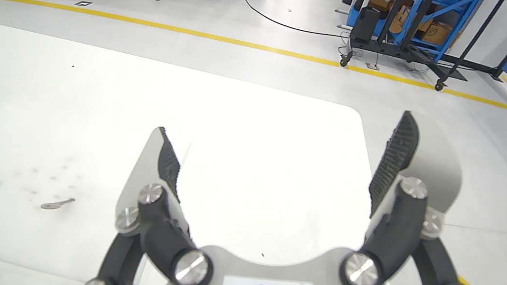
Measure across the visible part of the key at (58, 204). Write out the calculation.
Physical size ≈ 3.7 cm
Edges: (41, 208), (74, 201)
Size in pixels = √((74 - 41)² + (208 - 201)²) = 34 px
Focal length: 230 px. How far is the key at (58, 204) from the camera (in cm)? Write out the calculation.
Distance from the camera = focal length · physical size / size in pixels = 230 · 3.7 / 34 = 25.0 cm
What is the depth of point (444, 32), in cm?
254.2
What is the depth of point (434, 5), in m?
2.445
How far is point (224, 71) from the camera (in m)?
1.831
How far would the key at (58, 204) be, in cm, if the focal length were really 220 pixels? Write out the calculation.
Distance from the camera = focal length · physical size / size in pixels = 220 · 3.7 / 34 = 23.9 cm
